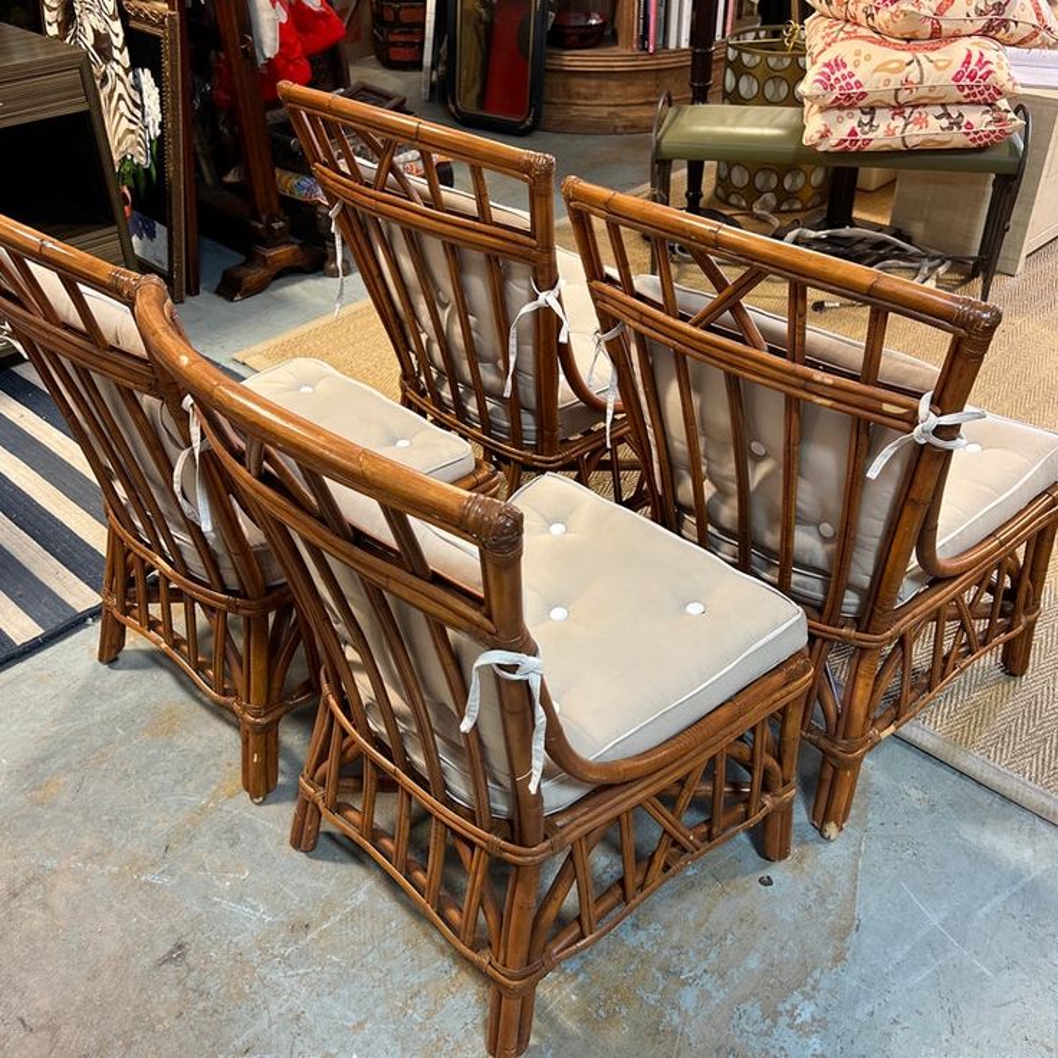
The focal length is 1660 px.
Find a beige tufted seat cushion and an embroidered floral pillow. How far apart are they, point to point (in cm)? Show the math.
Beige tufted seat cushion: pixel (597, 634), depth ≈ 194.8 cm
Embroidered floral pillow: pixel (910, 128), depth ≈ 338.0 cm
Difference in the image plane ≈ 117.0 cm
Depth difference = 338.0 - 194.8 = 143.2 cm
Distance = sqrt(difference in the image plane^2 + depth difference^2) = sqrt(117.0^2 + 143.2^2) = 184.9 cm
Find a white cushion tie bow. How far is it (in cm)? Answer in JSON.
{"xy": [519, 673], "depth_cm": 157.2}
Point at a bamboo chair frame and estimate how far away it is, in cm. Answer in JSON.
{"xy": [454, 235], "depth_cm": 224.5}
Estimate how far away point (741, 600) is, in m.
1.997
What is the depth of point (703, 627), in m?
1.957
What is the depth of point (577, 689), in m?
1.878
